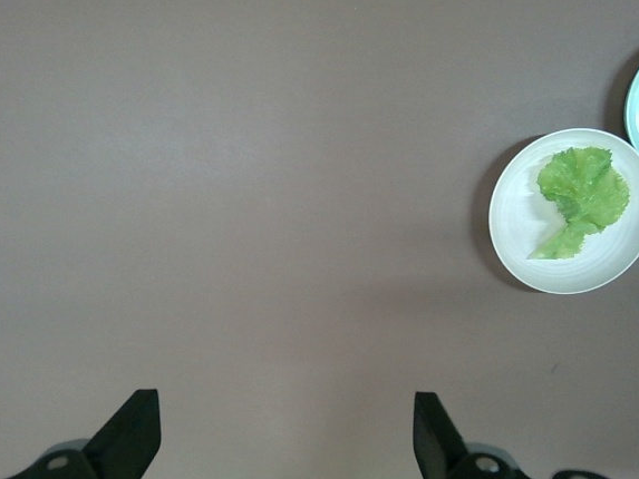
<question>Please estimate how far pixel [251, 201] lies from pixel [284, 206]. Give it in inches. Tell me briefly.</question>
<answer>From pixel [251, 201] to pixel [284, 206] it is 1.9 in.</answer>
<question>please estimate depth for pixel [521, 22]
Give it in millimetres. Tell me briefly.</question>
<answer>The distance from the camera to pixel [521, 22] is 583 mm.</answer>
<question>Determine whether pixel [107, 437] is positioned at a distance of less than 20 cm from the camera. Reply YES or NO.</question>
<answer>YES</answer>
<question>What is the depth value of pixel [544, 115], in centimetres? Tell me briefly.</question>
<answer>From the viewpoint of this photo, pixel [544, 115] is 59.9 cm away.</answer>
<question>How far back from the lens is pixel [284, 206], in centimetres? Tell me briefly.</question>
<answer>The estimated depth of pixel [284, 206] from the camera is 61.8 cm.</answer>
